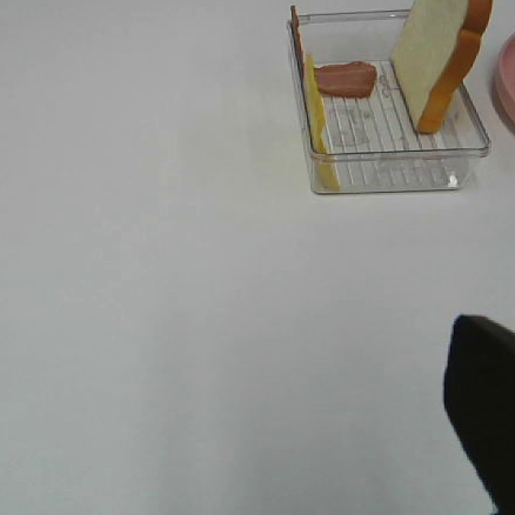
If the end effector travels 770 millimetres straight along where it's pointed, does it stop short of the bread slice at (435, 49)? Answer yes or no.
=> No
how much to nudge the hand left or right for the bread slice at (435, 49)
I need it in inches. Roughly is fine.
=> 7 right
